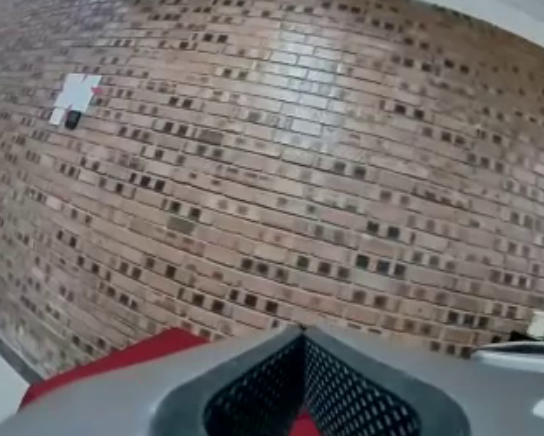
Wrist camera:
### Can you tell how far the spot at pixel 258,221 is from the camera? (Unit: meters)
~0.95 m

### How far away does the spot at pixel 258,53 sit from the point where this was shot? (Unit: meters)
~1.03 m

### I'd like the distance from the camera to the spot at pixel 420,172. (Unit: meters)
~0.87 m

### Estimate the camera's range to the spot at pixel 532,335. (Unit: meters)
~0.66 m

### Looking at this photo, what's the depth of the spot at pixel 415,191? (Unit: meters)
~0.87 m

